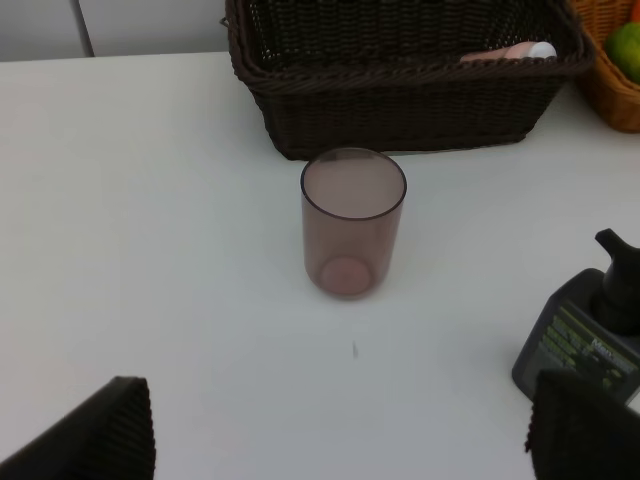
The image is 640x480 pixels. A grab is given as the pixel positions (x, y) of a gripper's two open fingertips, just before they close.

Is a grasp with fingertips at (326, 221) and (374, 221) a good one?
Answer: No

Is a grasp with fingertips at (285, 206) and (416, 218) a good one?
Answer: Yes

